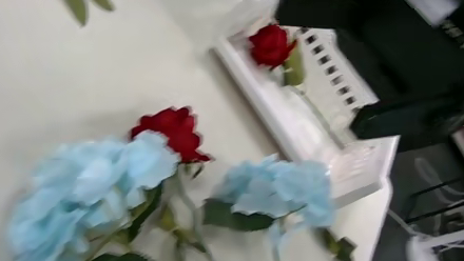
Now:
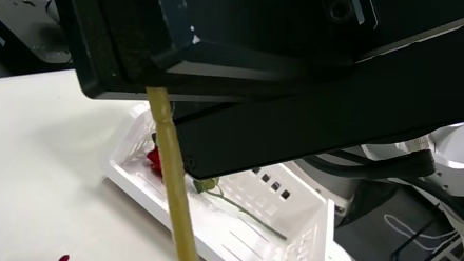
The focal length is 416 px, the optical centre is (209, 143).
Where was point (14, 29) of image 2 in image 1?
out of view
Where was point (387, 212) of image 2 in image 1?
[423, 156]
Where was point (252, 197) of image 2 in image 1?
[326, 102]
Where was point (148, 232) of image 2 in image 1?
[238, 107]
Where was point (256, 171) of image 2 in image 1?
[338, 80]
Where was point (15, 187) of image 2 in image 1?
[144, 37]
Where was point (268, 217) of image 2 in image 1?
[335, 124]
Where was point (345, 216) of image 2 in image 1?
hidden
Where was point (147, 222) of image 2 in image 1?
[238, 98]
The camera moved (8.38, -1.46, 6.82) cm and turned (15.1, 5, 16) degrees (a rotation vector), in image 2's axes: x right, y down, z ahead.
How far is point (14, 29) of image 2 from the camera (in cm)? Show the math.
Same point in image 1: out of view, so can't triangulate
Depth ~ 205.2 cm
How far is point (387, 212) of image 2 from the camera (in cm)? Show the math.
Same point in image 1: (423, 156)
Lens distortion: small
Without the rotation = (423, 156) rotated by (-15.1, -5, -16) degrees = (394, 210)
Shift in x = 394 - 387 = 7 px, too small to triangulate
Depth ~ 384.6 cm
